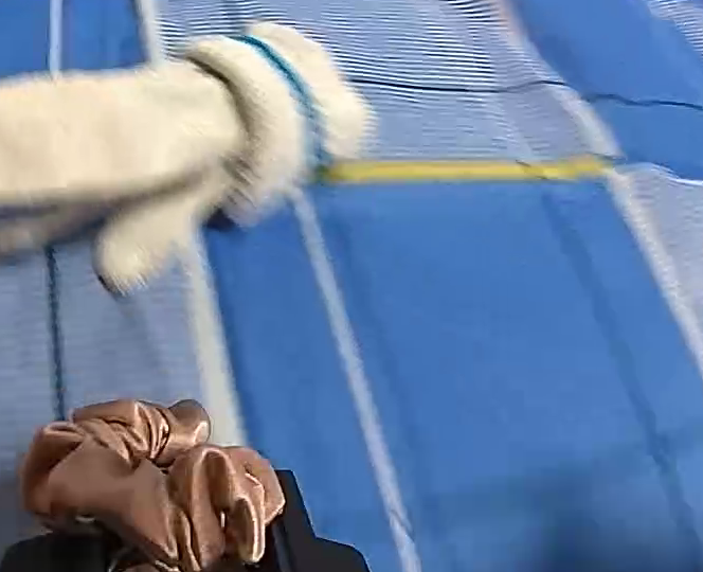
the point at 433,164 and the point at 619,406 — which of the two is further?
the point at 433,164

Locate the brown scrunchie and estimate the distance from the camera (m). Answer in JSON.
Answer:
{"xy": [160, 511], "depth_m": 0.090}

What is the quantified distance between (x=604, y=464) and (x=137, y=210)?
0.156m

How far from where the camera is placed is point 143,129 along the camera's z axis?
15.7cm

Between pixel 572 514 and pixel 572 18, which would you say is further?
pixel 572 18

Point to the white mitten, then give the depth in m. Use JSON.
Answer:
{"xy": [144, 150], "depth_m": 0.158}

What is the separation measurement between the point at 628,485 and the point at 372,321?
0.096m

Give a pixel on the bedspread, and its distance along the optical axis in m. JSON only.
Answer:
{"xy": [504, 383], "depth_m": 0.191}

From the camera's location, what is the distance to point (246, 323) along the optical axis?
179 millimetres

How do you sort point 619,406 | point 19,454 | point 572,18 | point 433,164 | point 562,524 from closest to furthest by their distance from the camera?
point 19,454, point 562,524, point 619,406, point 433,164, point 572,18

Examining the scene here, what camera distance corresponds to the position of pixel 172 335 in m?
0.171

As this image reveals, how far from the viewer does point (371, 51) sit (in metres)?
0.268

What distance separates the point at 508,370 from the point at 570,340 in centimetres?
2.9

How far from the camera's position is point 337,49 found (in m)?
0.262

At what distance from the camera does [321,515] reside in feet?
0.504

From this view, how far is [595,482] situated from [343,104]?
13.9 cm

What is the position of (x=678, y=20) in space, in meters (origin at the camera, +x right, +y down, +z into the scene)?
(0.237, -0.178, 0.384)

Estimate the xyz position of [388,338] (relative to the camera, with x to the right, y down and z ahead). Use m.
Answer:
(0.011, 0.015, 0.189)

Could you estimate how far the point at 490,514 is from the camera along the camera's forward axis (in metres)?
0.166

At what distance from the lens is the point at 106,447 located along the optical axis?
0.095 m
